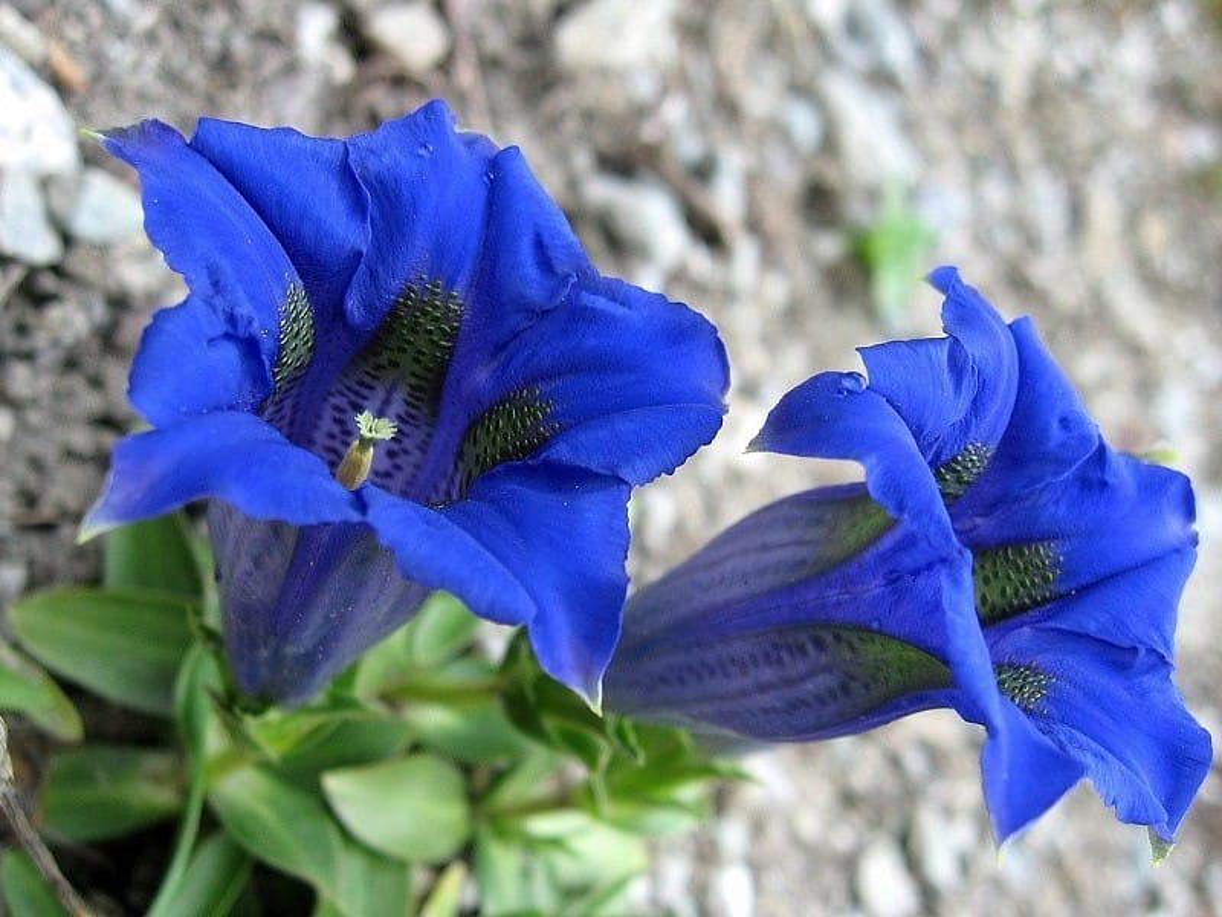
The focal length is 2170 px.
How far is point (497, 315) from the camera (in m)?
0.155
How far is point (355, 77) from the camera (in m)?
0.228
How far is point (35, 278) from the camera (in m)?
0.196
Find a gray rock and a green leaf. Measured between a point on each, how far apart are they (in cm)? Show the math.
Gray rock: at (869, 130), depth ≈ 27.5 cm
Green leaf: at (109, 641), depth ≈ 18.4 cm
Gap across the image ≈ 9.5 cm
Depth gap = 27.5 - 18.4 = 9.1 cm
Distance = sqrt(gap across the image^2 + depth gap^2) = sqrt(9.5^2 + 9.1^2) = 13.2 cm
